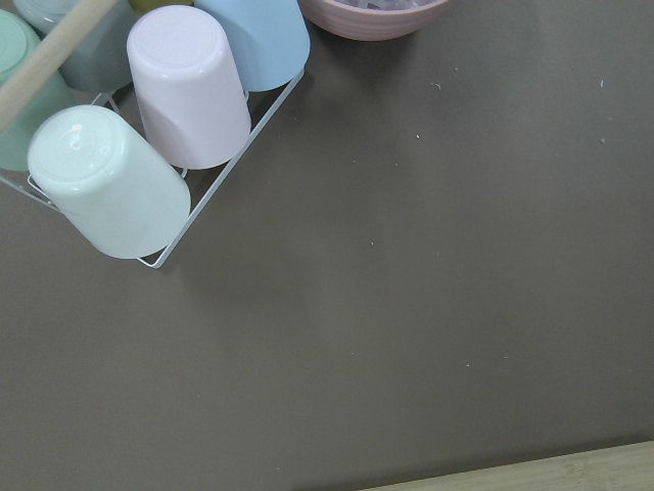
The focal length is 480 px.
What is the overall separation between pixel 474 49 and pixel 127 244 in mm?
367

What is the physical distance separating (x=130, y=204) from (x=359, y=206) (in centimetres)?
20.9

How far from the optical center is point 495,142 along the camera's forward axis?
0.448 meters

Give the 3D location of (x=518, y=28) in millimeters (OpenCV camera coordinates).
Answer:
(189, -218, 470)

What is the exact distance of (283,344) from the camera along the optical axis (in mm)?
405

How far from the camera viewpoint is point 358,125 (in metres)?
0.441

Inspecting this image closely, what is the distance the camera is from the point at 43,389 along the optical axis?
385mm

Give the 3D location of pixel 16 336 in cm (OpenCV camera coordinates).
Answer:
(-25.6, 7.2, 39.0)

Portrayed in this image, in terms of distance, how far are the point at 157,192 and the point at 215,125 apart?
2.25 inches

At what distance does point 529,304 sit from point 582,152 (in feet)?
0.514

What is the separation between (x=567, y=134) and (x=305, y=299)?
296 millimetres

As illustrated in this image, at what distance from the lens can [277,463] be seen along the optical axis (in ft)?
1.276

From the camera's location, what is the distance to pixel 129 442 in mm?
383

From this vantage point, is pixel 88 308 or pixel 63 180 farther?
pixel 88 308

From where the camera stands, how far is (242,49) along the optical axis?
315mm

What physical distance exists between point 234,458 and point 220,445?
16 millimetres

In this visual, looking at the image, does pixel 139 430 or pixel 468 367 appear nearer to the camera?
pixel 139 430

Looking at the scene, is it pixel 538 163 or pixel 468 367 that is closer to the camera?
pixel 468 367

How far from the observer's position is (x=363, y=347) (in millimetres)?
409

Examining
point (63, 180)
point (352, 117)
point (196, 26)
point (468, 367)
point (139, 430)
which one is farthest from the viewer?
point (352, 117)

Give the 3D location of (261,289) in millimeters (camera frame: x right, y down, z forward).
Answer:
(-57, 36, 411)

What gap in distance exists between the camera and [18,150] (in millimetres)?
300

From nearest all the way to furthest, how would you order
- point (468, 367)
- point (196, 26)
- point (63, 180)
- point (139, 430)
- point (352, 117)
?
1. point (63, 180)
2. point (196, 26)
3. point (139, 430)
4. point (468, 367)
5. point (352, 117)
